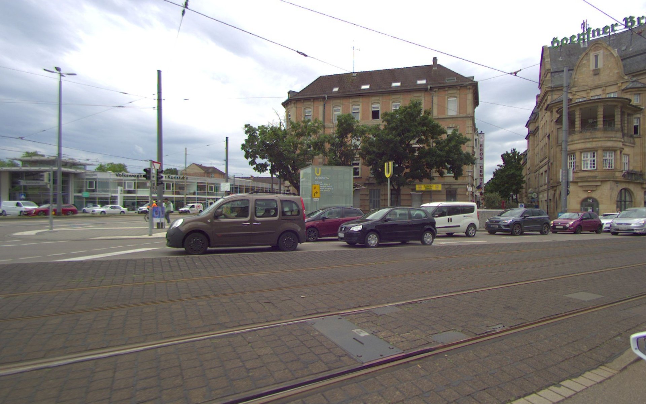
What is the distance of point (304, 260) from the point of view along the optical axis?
823 centimetres

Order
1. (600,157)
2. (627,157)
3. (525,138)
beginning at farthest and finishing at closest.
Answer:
(525,138) → (627,157) → (600,157)

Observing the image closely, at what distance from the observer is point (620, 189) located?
35880 millimetres

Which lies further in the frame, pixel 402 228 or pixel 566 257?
pixel 402 228

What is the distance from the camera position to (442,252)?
393 inches

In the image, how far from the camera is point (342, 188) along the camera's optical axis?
25.0 meters

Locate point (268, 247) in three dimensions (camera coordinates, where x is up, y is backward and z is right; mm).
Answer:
(-1330, -10601, -1812)

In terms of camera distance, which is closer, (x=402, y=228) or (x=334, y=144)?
(x=402, y=228)

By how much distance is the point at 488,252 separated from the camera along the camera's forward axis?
33.3ft

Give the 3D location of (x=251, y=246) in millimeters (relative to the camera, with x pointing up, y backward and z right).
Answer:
(-1328, -10890, -2431)

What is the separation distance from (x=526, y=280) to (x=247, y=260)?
596 centimetres

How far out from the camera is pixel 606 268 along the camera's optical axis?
7.66 m

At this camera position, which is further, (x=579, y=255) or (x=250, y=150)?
(x=250, y=150)

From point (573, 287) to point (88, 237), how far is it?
16385mm

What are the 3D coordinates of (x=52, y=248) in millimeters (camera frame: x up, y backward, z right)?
(-1252, -9802, -8062)

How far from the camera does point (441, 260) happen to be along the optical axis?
333 inches

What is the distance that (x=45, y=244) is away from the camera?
430 inches

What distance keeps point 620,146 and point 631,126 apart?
882 cm

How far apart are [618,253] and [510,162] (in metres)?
60.4

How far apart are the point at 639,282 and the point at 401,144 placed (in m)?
27.4

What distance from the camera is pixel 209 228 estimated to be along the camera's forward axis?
369 inches

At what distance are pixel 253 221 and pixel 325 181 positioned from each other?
1475 centimetres

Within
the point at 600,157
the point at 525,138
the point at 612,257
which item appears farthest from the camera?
the point at 525,138
